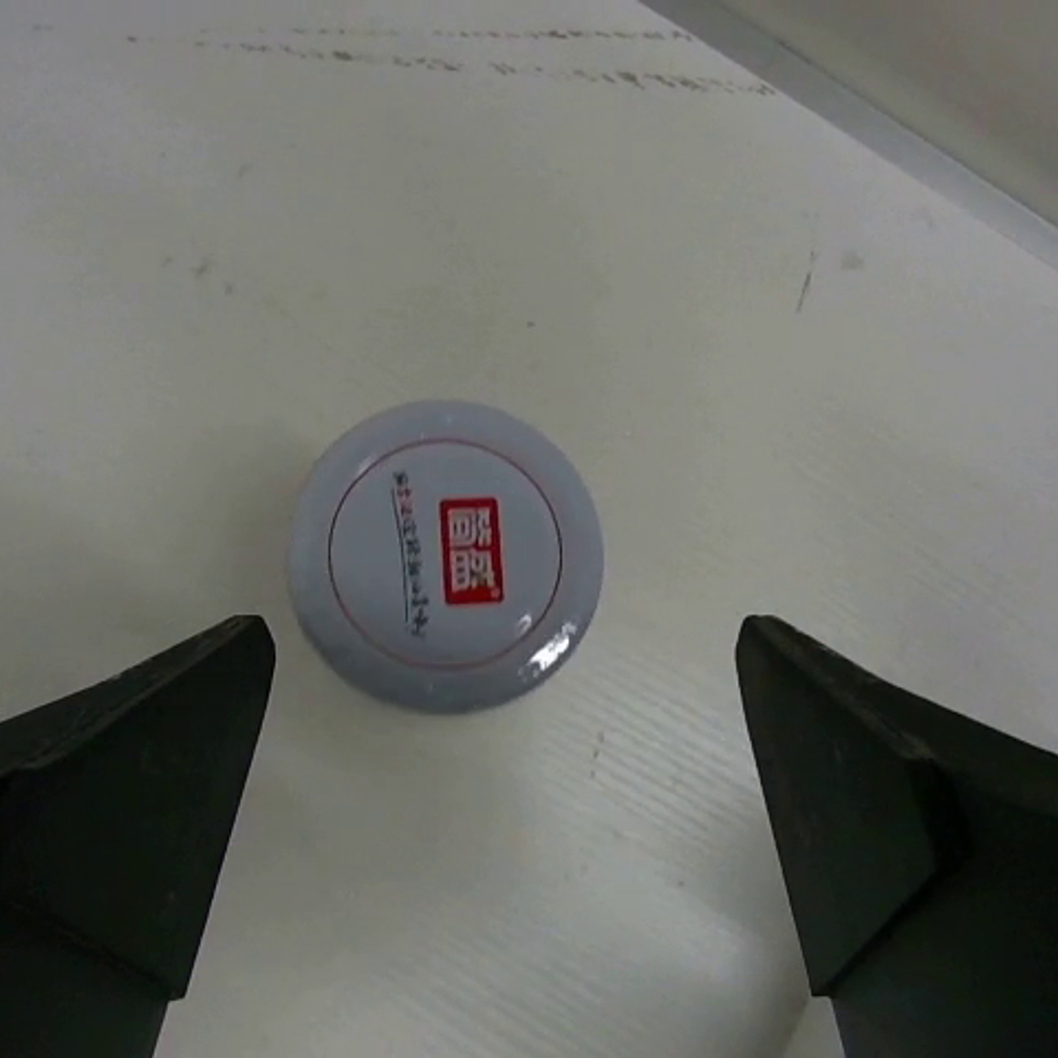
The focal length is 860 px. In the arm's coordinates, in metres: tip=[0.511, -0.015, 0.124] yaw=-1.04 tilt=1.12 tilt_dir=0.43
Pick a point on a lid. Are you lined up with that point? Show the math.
Lid: pixel (448, 538)
Where the gripper would land if lowered vertically: (490, 644)
Offset right in the picture: about -0.008 m
Offset up in the picture: about 0.020 m
Picture right, in the arm's axes = (cos(yaw), sin(yaw)) = (cos(-1.04), sin(-1.04)) = (0.506, -0.862)
Picture up, in the arm's axes = (-sin(yaw), cos(yaw)) = (0.862, 0.506)
Move = offset right * picture right + offset up * picture up = -0.008 * (0.506, -0.862) + 0.020 * (0.862, 0.506) = (0.013, 0.017) m
Goal = tip + move = (0.511, -0.015) + (0.013, 0.017) = (0.524, 0.002) m
Length of the move = sqrt(0.013^2 + 0.017^2) = 0.021 m
Lined up (within 0.02 m)? 0.021 >= 0.02, so no
